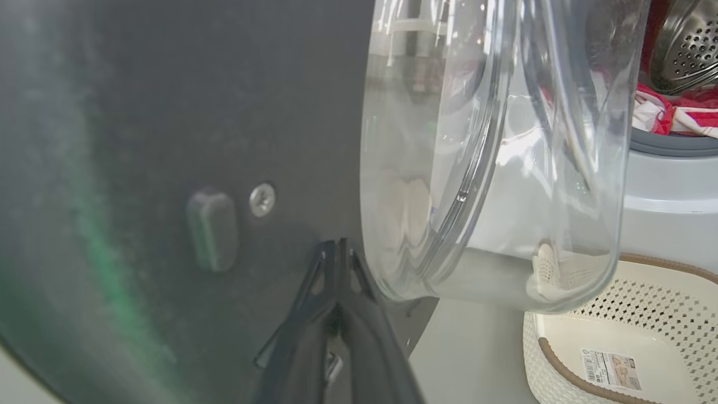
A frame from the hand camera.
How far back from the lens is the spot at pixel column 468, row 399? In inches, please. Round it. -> 19
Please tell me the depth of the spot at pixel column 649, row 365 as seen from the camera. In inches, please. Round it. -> 19
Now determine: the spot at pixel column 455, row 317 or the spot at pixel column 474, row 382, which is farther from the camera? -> spot at pixel column 455, row 317
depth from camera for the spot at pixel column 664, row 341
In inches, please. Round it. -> 20
